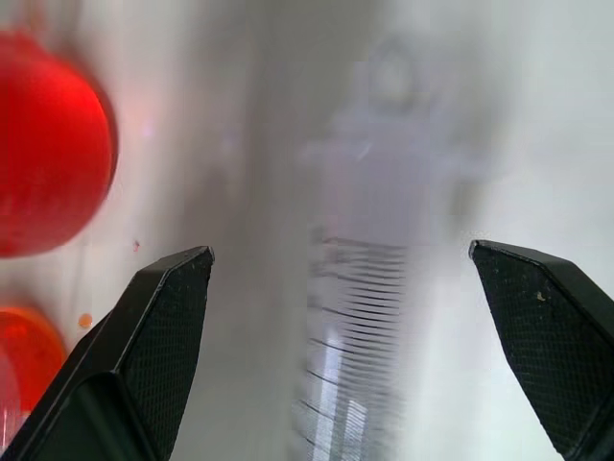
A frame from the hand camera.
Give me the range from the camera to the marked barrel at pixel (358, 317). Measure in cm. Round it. 12 cm
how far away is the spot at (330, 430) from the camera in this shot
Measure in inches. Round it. 5 in
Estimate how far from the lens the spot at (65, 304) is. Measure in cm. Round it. 16 cm
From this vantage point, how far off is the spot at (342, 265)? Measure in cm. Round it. 12 cm
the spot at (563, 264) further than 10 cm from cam no
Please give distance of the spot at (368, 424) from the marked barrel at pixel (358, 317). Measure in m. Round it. 0.03 m
